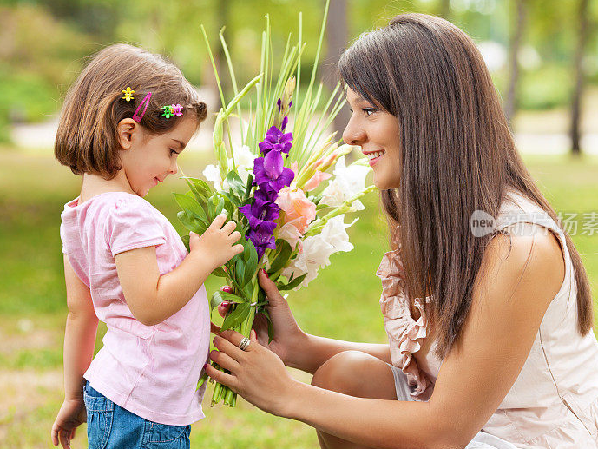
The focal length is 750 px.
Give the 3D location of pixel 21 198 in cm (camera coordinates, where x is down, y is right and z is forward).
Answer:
(-35, -370, 1009)

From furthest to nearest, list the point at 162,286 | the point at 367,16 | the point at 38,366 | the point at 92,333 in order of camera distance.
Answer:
1. the point at 367,16
2. the point at 38,366
3. the point at 92,333
4. the point at 162,286

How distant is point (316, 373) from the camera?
2182 mm

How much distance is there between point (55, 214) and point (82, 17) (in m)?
11.7

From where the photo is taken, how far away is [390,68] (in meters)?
1.78

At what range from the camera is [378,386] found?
6.92ft

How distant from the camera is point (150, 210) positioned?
172 cm

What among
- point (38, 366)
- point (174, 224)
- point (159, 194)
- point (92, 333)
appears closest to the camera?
point (92, 333)

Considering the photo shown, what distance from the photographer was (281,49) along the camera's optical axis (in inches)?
992

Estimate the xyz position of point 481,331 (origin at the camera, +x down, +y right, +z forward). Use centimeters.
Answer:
(24, 42, 170)

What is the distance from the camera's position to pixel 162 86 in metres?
1.79

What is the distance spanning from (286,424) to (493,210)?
1.95 m

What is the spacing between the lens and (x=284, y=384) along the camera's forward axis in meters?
1.82

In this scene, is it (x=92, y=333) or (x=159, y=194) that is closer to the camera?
(x=92, y=333)

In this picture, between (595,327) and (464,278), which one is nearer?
(464,278)

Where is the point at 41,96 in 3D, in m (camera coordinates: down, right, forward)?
(-2.98, -6.02, 17.65)

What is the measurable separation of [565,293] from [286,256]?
689mm

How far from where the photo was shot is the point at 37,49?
16598mm

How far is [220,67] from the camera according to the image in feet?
73.1

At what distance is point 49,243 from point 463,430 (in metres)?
6.48

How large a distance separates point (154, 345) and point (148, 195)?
801 cm

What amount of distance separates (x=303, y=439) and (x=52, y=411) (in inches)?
47.4

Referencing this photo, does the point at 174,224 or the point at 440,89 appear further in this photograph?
the point at 174,224
